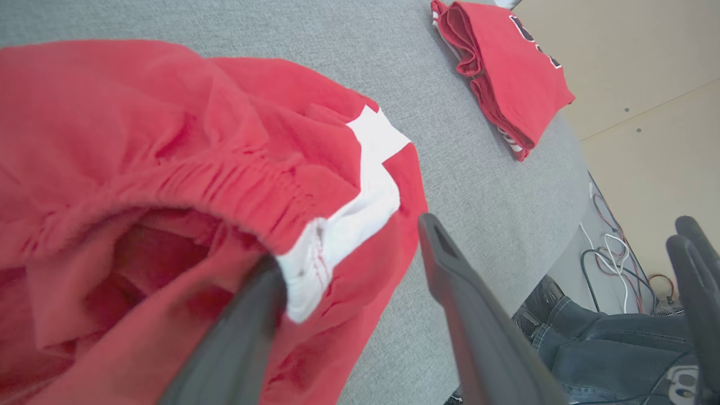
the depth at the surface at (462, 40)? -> about 10.4 inches
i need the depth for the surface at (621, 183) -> about 42.8 inches
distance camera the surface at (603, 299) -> about 41.0 inches
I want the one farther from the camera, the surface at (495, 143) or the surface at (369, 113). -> the surface at (495, 143)
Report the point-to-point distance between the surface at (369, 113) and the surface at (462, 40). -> about 6.8 inches
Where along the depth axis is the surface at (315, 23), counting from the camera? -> about 8.3 inches
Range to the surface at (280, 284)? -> about 3.2 inches
